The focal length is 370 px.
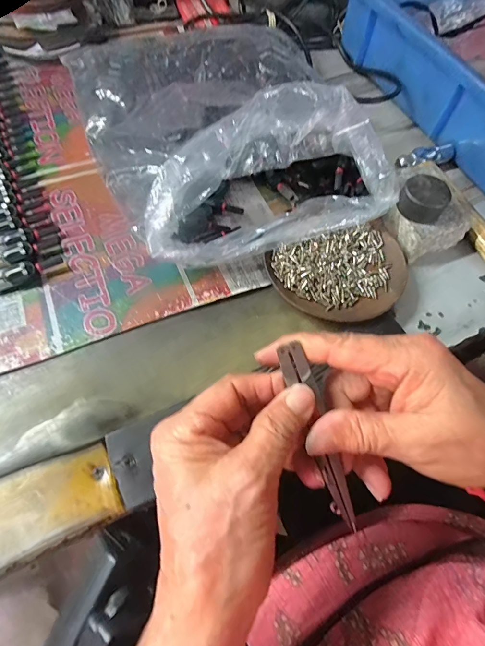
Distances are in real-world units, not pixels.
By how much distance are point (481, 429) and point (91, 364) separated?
0.777 ft

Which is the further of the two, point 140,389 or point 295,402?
point 140,389

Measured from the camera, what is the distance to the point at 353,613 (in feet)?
0.779

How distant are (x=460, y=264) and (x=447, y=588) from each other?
0.251 m

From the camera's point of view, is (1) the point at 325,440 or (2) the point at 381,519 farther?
(2) the point at 381,519

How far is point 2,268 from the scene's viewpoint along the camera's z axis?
287 millimetres

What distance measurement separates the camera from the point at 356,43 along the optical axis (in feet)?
1.478

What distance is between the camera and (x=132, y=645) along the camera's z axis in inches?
6.05

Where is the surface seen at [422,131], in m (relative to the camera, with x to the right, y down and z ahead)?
(0.205, -0.218, 0.417)

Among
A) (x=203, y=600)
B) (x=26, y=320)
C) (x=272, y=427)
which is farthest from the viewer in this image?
(x=26, y=320)

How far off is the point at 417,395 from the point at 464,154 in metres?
0.325

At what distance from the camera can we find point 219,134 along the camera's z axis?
282 mm

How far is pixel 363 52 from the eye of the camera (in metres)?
0.447

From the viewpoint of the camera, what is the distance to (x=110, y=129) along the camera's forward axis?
357mm

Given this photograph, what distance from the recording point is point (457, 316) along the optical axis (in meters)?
0.307

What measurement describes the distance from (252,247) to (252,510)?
0.656ft

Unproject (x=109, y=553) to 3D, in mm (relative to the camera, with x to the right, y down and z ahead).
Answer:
(-62, 107, 171)

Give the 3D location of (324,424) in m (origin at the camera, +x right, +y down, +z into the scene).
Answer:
(0.041, 0.050, 0.183)

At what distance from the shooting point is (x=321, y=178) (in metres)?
0.356

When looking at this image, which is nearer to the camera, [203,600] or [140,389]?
[203,600]

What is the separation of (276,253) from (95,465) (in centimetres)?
20.4

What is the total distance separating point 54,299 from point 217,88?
0.266 m

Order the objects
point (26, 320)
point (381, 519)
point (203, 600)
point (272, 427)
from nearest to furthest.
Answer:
1. point (203, 600)
2. point (272, 427)
3. point (26, 320)
4. point (381, 519)
